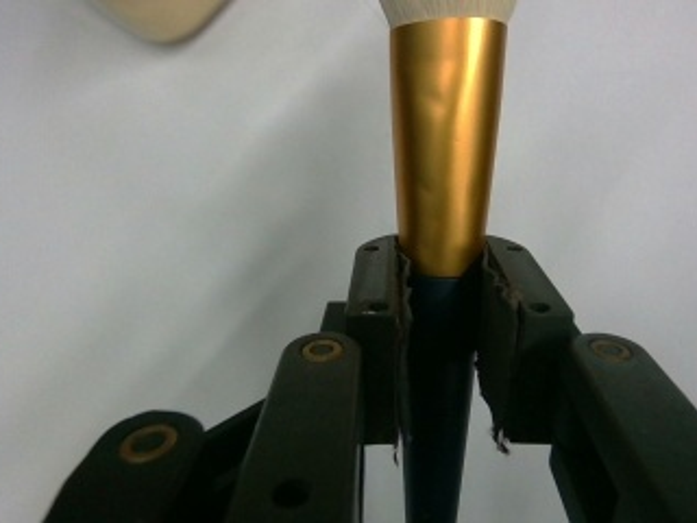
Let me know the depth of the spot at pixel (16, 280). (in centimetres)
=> 21.1
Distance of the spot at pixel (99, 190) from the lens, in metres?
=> 0.210
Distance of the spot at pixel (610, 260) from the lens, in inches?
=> 6.9
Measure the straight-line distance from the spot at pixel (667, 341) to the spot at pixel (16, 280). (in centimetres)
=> 26.5
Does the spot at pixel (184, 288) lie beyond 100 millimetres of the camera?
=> Yes
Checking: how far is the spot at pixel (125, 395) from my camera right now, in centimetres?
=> 19.8
